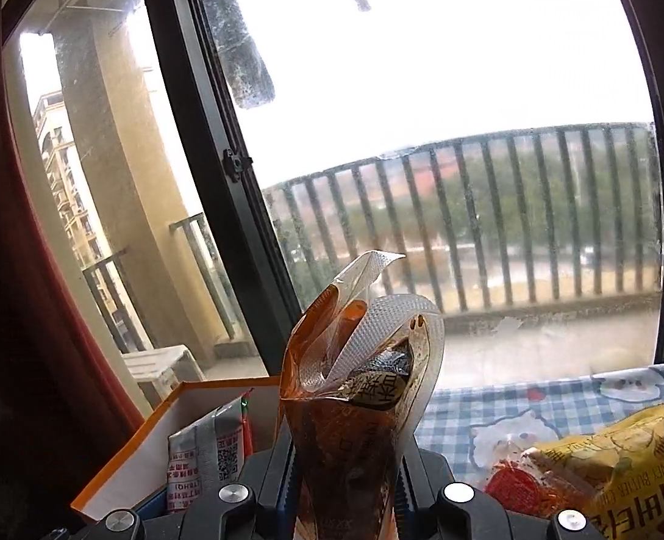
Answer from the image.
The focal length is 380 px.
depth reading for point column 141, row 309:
252.2 centimeters
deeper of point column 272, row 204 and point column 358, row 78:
point column 272, row 204
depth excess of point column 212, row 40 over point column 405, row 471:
50.7 centimeters
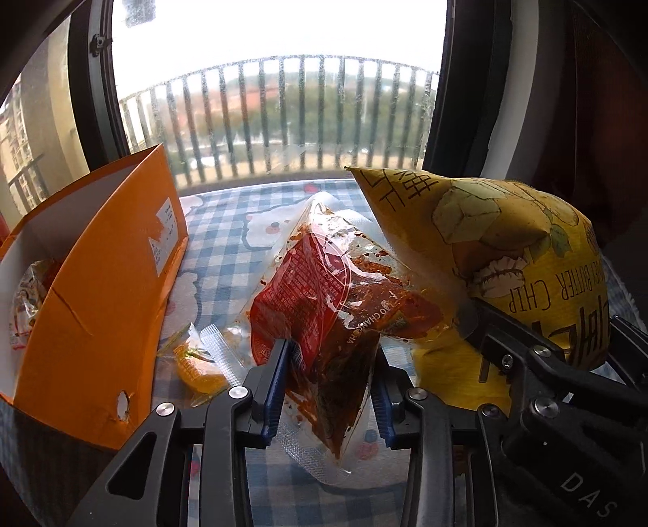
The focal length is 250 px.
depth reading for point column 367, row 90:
141.8 centimeters
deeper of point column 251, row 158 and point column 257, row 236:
point column 251, row 158
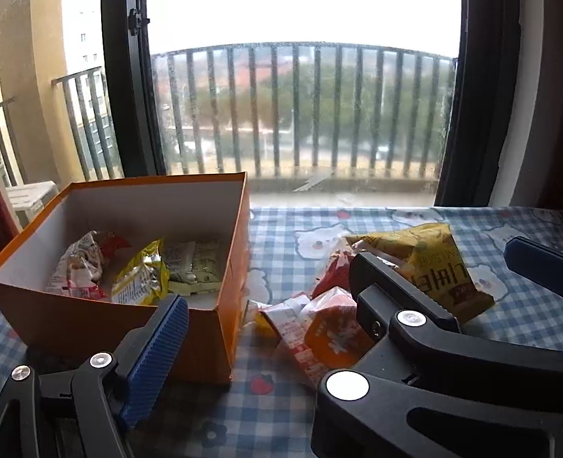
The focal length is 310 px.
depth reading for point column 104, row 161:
221.9 centimeters
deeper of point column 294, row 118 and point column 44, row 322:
point column 294, row 118
